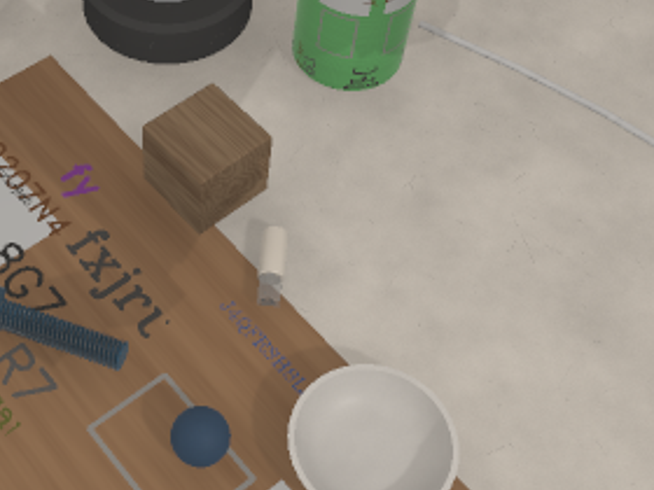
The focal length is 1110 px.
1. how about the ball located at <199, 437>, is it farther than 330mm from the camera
yes
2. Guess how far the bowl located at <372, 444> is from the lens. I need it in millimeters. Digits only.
548
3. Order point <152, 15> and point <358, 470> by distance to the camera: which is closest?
point <358, 470>
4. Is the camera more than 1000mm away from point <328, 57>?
no
